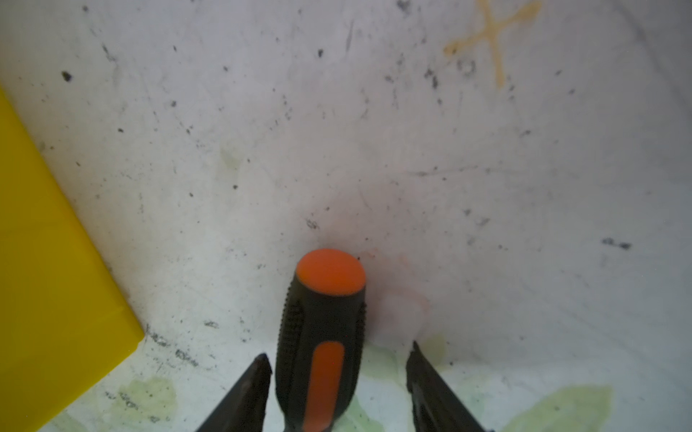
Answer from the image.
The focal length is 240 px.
**Question:** What's the 3D distance the surface at (222, 291) to the surface at (564, 203)?
**Answer:** 5.1 in

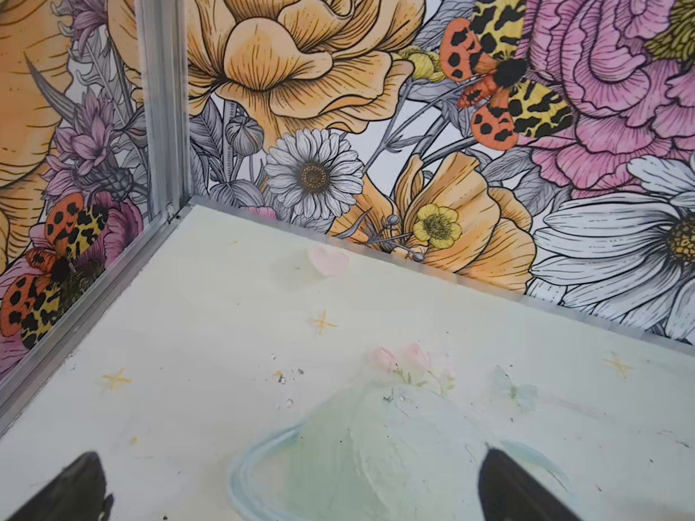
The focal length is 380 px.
**Question:** What's the 3D distance the surface at (263, 482) to the surface at (686, 137)?
**Answer:** 18.8 in

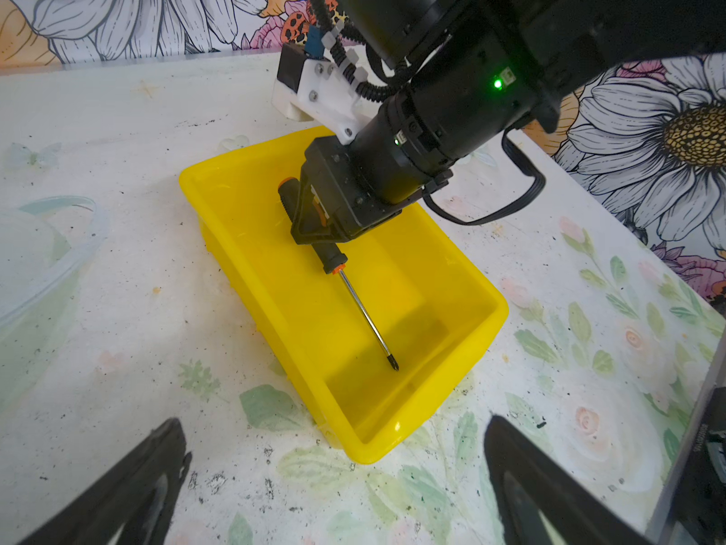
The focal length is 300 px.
**Question:** What's the 3D distance the surface at (351, 522) to the surface at (114, 355)?
**Answer:** 8.4 in

